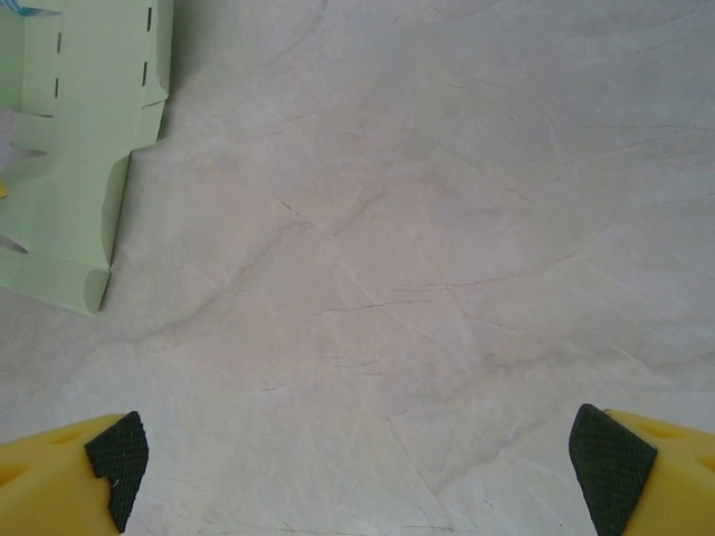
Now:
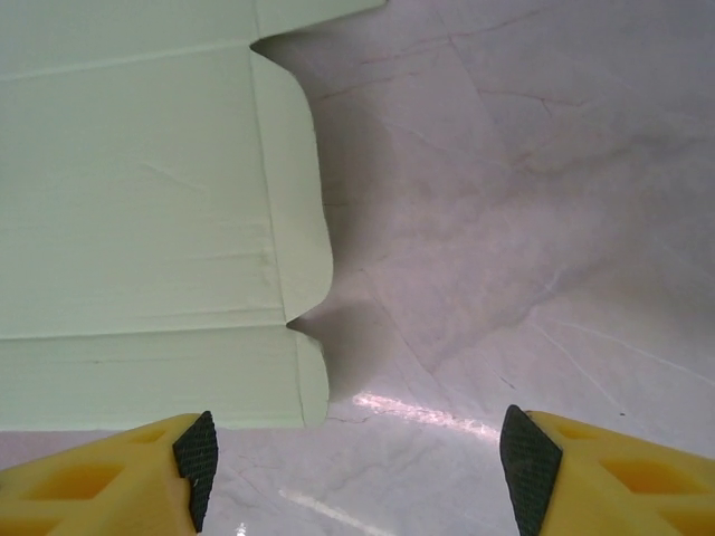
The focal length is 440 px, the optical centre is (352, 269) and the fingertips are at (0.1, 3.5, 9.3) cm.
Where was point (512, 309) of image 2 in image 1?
[488, 450]
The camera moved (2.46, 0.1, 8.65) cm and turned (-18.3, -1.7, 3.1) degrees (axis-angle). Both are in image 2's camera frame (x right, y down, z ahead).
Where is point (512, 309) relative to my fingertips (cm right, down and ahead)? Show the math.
Same point in image 1: (488, 450)
Lens distortion: small, but the point shifts too little to triangulate reliably
Depth by eye ~ 12.9 cm
Right of the camera = (x - centre x) * depth / focal length = (512 - 352) * 12.9 / 440 = 4.7 cm
Down from the camera = (y - centre y) * depth / focal length = (309 - 269) * 12.9 / 440 = 1.2 cm
Offset = (right, down, depth) - fingertips = (4.7, 1.2, 12.9) - (0.1, 3.5, 9.3) = (4.6, -2.3, 3.6) cm
Between the fingers? no
